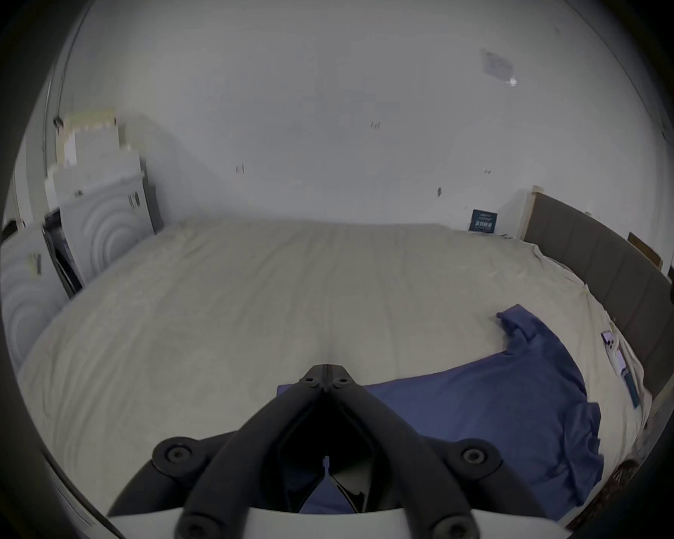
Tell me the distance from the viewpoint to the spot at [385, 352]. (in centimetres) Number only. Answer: 35.4
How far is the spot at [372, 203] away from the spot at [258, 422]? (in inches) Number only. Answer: 40.2
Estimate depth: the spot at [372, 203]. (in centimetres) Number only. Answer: 99.1
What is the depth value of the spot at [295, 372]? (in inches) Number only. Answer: 12.2
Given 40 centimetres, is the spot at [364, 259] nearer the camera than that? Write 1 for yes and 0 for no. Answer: 0
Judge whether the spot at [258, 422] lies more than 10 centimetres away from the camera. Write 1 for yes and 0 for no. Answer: 0
